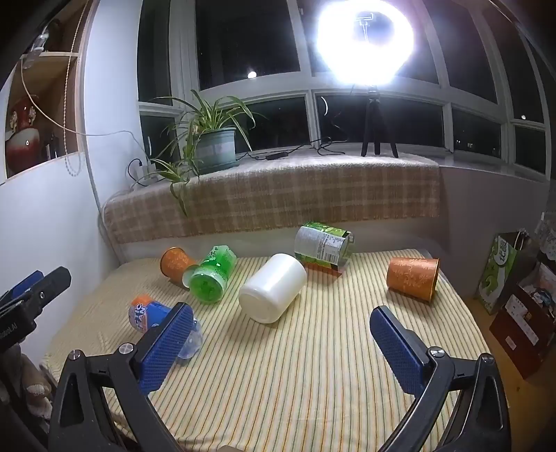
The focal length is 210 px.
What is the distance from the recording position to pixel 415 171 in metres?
0.38

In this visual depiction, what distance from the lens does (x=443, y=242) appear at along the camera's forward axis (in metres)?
0.44

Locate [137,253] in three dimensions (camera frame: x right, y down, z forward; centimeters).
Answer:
(-43.7, 3.9, 55.3)

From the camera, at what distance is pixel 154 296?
15.30 inches

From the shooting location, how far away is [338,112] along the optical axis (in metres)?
0.98

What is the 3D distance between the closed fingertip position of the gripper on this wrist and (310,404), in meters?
0.15

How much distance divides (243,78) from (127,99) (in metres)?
0.66

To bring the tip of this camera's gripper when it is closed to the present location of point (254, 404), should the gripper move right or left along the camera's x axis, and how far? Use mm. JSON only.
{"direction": "left", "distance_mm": 29}

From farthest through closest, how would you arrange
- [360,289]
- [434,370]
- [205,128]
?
[205,128] → [360,289] → [434,370]

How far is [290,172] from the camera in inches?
16.33

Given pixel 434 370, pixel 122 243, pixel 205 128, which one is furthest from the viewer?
pixel 122 243

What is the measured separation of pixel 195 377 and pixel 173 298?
0.20 meters

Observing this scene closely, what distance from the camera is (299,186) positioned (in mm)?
424

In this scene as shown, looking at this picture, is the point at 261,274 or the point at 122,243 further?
the point at 122,243

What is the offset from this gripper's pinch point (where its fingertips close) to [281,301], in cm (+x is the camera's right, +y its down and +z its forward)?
(0.3, 4.8, 16.1)

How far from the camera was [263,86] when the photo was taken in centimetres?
92.2

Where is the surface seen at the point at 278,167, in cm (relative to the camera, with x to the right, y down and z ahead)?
(-0.2, -15.3, 42.7)

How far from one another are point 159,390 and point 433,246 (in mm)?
642

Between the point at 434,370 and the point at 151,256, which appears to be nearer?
the point at 434,370

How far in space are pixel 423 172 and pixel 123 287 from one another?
756 millimetres

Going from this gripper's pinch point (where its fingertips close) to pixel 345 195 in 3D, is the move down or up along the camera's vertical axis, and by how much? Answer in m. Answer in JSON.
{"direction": "up", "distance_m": 0.131}

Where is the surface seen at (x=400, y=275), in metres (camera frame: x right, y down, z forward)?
(0.191, 0.055, 0.296)

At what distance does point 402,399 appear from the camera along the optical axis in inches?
6.24

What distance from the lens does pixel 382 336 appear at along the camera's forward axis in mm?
88

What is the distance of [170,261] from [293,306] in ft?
0.87

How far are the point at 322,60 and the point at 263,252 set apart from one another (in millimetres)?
1089
